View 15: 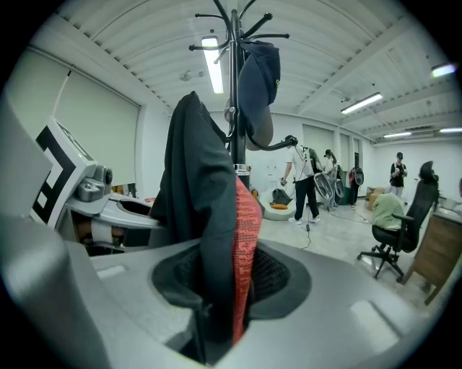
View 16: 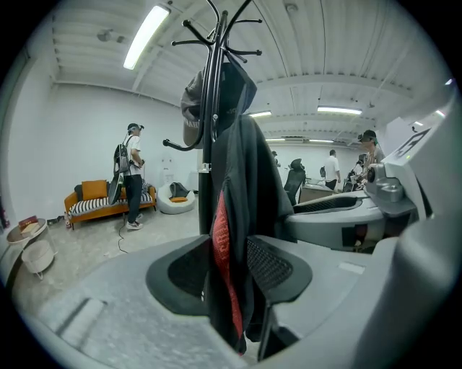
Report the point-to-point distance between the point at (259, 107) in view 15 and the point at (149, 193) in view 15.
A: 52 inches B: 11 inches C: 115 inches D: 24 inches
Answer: C
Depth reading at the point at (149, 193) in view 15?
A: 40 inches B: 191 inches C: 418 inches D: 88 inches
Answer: D
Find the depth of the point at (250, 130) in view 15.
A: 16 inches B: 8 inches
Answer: B
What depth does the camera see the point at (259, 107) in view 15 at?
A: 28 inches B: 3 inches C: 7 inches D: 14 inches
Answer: C
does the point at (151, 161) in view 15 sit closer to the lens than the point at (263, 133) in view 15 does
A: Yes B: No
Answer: B
